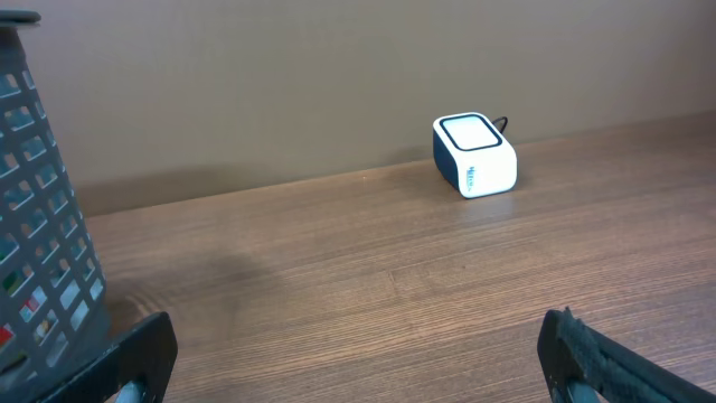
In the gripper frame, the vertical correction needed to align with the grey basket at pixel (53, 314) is 4.3 inches down.
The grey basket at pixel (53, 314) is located 10.6 inches from the end effector's fingertips.
